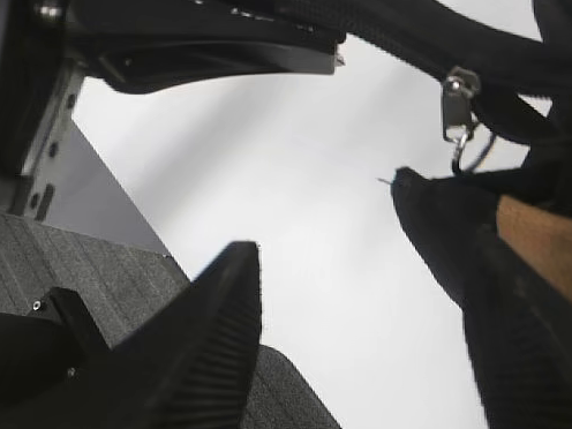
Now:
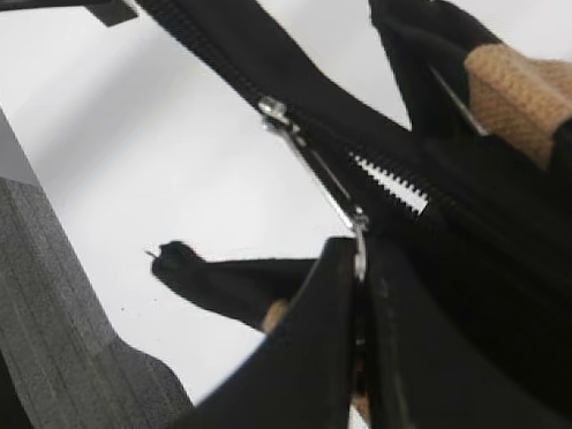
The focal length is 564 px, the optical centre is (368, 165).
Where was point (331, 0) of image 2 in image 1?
hidden
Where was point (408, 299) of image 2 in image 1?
on the gripper
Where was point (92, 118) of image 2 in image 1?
[196, 143]
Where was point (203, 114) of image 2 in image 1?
[301, 128]
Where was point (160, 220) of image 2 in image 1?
[269, 224]
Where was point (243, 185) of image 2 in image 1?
[345, 184]
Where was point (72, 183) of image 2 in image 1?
[181, 202]
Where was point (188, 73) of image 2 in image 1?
[283, 95]
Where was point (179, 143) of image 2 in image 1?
[280, 155]
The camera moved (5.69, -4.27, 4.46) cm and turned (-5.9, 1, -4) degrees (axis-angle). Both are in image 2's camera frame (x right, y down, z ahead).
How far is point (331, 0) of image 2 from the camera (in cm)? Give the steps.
In image 1: hidden, so can't triangulate
Depth by eye ≈ 36.6 cm
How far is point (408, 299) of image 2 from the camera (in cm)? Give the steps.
In image 1: it moves with the camera, so can't triangulate
Depth by eye ≈ 9.1 cm
